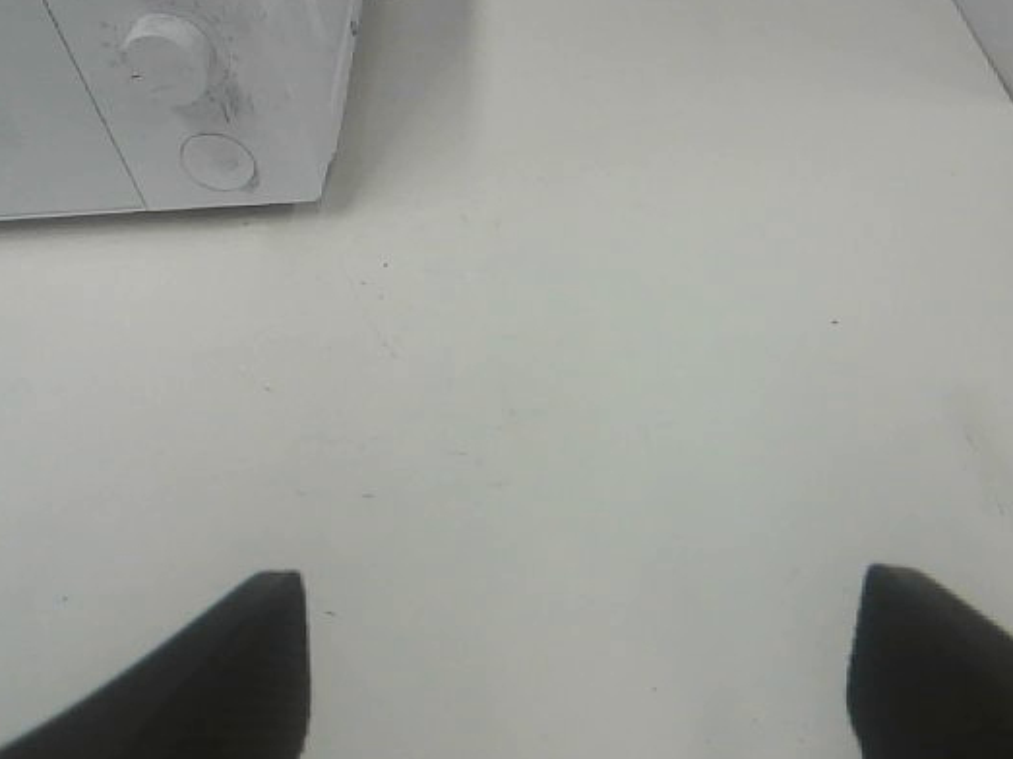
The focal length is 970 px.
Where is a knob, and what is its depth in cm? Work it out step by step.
Pixel: (167, 51)
Endpoints: (142, 85), (198, 29)
Apparent span = √((198 − 142)² + (85 − 29)²) = 79 px
Real span ≈ 3.6 cm
Distance = focal length × real span ÷ apparent span = 970 × 3.6 ÷ 79 = 44.2 cm
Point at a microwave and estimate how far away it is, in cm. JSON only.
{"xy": [128, 84], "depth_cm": 45.5}
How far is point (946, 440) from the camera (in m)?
0.429
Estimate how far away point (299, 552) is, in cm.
40.2
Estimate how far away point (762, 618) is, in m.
0.377
